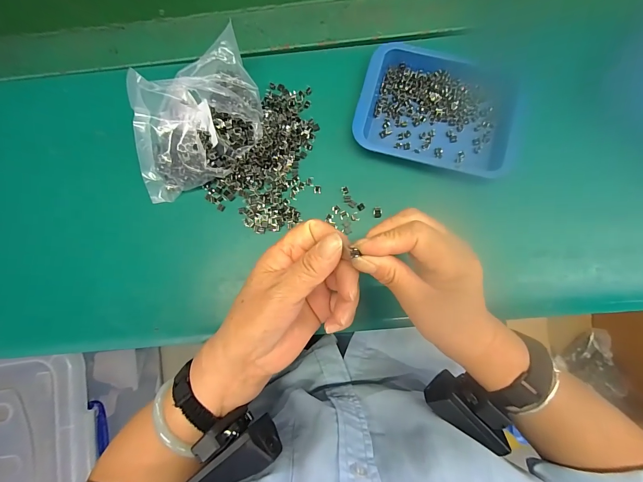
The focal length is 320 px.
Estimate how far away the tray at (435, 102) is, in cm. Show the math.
Endpoints: (360, 92), (516, 130)
True span ~ 16.2 cm
Span in the image = sqrt((516 - 360)**2 + (130 - 92)**2) = 161 px
Distance from the camera = focal length * true span / span in the image = 320 * 16.2 / 161 = 32.2 cm
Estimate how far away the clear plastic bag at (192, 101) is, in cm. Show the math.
Endpoints: (135, 146), (258, 87)
True span ~ 13.0 cm
Span in the image = sqrt((258 - 135)**2 + (146 - 87)**2) = 136 px
Distance from the camera = focal length * true span / span in the image = 320 * 13.0 / 136 = 30.6 cm
